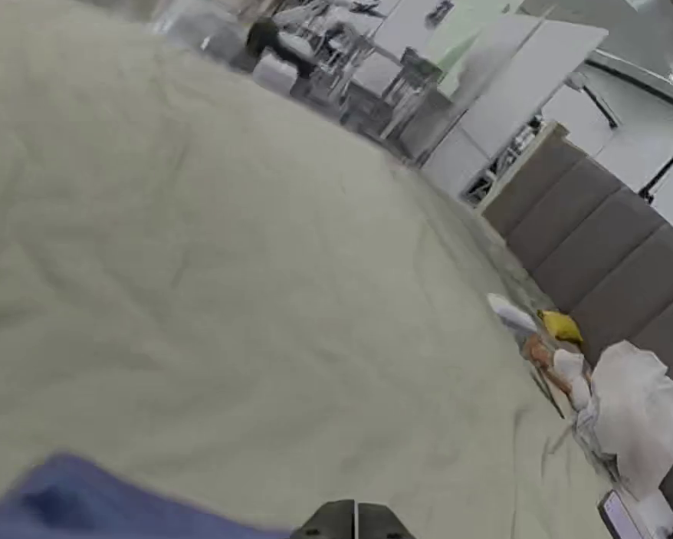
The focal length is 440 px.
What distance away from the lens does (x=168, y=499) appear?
187mm

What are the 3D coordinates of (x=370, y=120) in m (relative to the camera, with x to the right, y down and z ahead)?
(0.342, -1.573, 4.424)

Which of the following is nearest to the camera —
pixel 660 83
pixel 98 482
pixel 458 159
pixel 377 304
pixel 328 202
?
pixel 98 482

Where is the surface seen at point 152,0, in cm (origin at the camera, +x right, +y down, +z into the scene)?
(-186.7, -275.6, 366.0)

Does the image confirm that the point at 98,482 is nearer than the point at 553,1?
Yes

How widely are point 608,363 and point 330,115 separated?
3476mm

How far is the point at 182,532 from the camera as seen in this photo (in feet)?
0.581

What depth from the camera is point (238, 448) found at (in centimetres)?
23.9

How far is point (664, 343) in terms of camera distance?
0.681 meters

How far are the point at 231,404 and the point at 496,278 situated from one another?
70.4 centimetres

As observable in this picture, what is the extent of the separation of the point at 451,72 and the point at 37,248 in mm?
3952

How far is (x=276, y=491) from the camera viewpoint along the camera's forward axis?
230 millimetres

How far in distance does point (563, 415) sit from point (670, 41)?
8.670 metres

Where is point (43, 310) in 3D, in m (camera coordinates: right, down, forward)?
(-0.177, 0.020, 0.225)

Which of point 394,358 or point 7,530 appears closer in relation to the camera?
point 7,530

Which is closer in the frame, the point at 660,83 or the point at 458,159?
the point at 458,159

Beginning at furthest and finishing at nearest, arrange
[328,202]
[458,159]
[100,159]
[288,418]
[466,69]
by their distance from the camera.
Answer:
[466,69] → [458,159] → [328,202] → [100,159] → [288,418]

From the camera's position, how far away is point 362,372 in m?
0.368

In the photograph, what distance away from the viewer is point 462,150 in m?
3.169

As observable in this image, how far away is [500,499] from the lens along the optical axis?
33.8 cm

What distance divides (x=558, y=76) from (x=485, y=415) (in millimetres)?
2807

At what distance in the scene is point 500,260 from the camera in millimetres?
976

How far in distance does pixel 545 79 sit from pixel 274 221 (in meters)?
2.866
